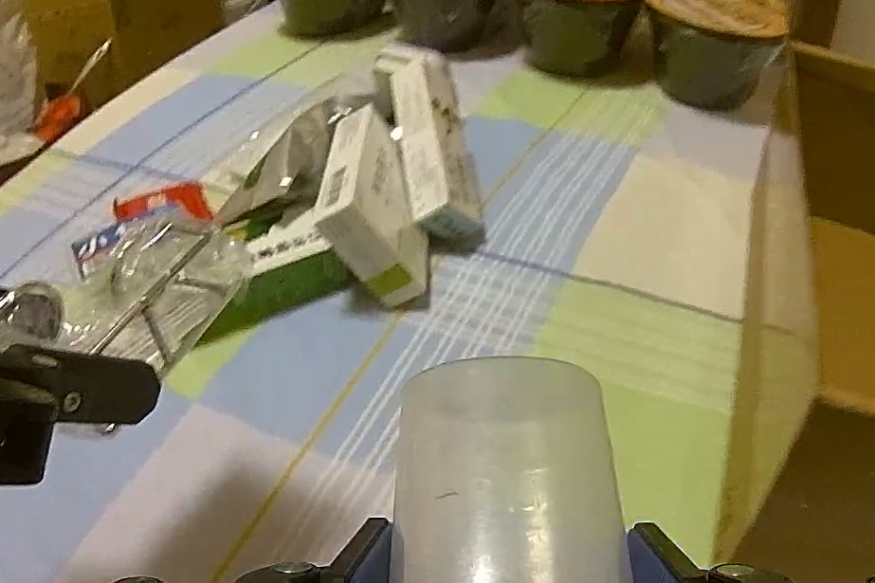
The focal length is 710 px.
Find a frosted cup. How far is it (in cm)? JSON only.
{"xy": [512, 574], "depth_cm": 12.1}
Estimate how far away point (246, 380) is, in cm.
35.0
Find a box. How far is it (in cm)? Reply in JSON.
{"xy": [364, 202], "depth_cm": 35.9}
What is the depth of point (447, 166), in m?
0.42
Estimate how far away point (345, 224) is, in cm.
35.2
